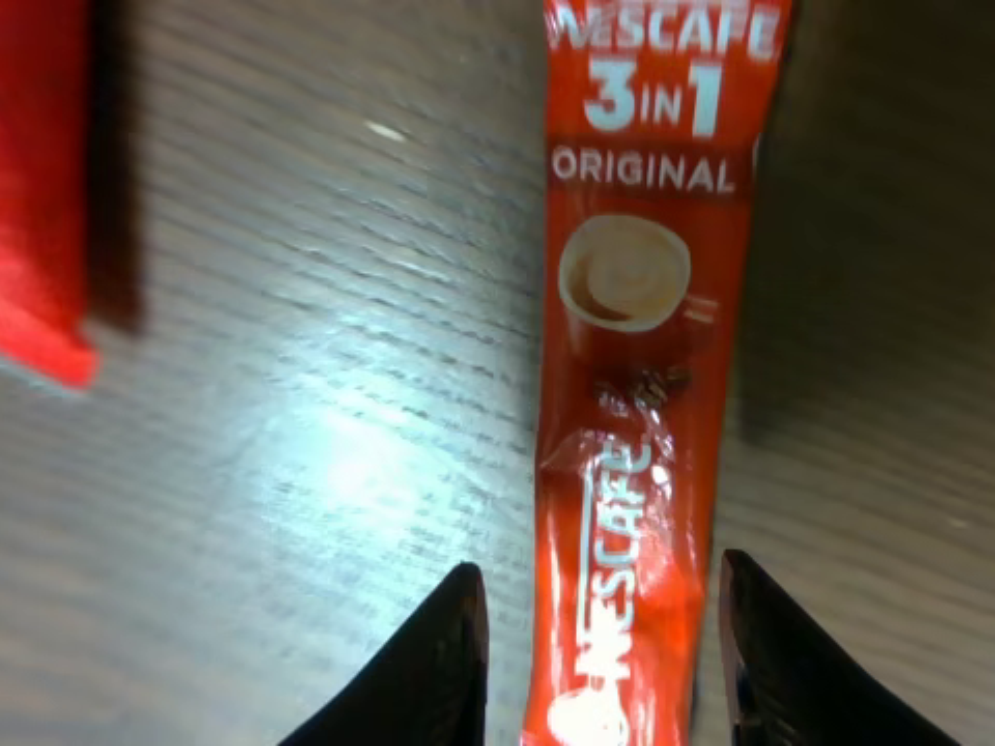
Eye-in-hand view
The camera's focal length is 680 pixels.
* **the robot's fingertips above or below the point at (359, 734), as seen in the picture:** Above.
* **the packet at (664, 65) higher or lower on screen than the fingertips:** Higher.
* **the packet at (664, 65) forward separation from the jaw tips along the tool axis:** 2.0 cm.
